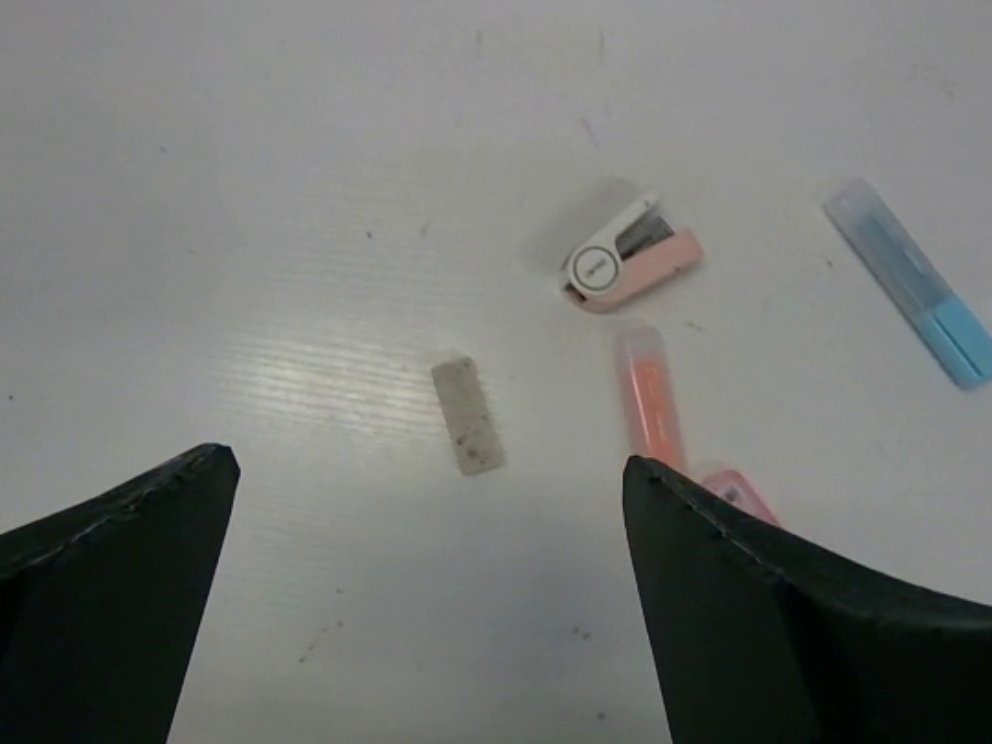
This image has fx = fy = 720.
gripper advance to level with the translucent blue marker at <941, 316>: 0.17 m
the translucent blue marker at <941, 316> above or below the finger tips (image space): Above
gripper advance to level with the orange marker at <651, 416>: 0.12 m
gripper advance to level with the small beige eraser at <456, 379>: 0.14 m
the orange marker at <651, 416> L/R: Right
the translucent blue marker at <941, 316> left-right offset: Right by 0.24 m
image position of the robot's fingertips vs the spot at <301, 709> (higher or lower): Higher
